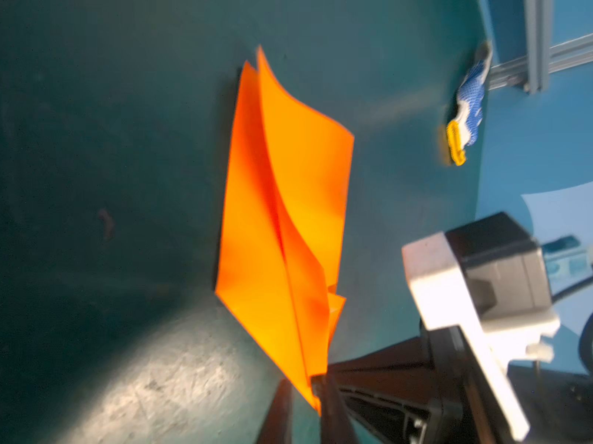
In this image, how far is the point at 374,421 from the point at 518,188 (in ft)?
1.97

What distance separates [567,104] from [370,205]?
0.60 m

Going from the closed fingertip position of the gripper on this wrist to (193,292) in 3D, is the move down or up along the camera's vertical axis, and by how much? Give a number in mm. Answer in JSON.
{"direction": "up", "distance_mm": 26}

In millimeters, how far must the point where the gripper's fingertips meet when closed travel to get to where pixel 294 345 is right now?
63

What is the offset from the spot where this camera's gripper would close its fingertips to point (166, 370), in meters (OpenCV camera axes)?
(-0.059, 0.004, 0.015)

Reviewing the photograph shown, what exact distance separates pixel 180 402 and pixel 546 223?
680 mm

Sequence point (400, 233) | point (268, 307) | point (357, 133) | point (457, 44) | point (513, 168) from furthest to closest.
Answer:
point (513, 168) > point (457, 44) > point (400, 233) > point (357, 133) > point (268, 307)

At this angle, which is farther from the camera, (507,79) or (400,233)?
(507,79)

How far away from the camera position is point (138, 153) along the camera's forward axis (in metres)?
0.10

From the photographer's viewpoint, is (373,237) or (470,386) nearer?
(470,386)

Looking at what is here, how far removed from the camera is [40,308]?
8.1 centimetres

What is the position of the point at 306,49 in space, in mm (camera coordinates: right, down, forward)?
(7, -97, 154)

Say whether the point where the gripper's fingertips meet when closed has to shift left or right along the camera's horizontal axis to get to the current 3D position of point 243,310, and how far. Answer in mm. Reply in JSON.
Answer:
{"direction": "left", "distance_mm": 31}

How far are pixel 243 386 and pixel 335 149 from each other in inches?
5.89

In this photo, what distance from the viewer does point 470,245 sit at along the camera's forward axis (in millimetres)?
90

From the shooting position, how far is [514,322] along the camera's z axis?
0.08m

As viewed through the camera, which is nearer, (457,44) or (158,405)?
(158,405)

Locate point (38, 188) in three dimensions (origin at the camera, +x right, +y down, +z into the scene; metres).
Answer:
(-0.078, -0.010, 0.080)

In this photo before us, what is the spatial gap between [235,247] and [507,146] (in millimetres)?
666

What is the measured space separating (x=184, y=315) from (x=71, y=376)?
0.125ft

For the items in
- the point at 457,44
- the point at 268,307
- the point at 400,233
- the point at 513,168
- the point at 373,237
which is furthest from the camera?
the point at 513,168

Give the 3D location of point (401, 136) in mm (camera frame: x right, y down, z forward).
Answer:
(107, -81, 251)

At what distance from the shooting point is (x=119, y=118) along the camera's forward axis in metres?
0.09

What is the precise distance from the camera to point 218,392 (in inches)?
4.88

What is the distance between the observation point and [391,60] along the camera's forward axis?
0.23 m

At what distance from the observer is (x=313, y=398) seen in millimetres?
160

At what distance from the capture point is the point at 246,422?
136 millimetres
